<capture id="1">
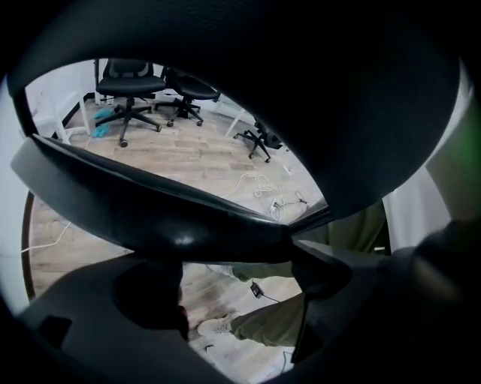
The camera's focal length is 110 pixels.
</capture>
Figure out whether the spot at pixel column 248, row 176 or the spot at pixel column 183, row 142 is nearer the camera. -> The spot at pixel column 183, row 142.
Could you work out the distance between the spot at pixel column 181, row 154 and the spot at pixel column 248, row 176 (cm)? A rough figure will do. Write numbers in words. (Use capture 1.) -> Seventy-nine centimetres.
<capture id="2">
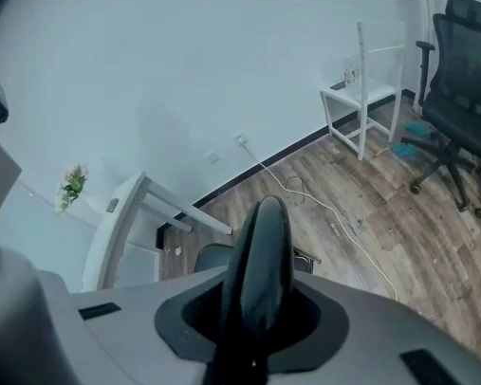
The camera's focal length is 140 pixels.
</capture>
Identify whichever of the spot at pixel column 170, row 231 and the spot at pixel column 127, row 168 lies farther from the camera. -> The spot at pixel column 170, row 231.
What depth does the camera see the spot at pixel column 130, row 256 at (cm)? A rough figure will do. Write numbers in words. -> One hundred seventeen centimetres.
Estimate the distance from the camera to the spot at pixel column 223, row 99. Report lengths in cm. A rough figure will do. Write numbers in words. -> Eighty-one centimetres.
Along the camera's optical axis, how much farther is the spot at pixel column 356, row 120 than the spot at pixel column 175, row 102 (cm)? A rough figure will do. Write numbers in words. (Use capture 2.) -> Twenty-four centimetres.
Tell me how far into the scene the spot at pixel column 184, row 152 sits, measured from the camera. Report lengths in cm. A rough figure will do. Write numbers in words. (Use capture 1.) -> One hundred one centimetres.
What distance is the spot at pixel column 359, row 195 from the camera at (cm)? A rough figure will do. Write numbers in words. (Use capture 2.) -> Seventy-three centimetres.
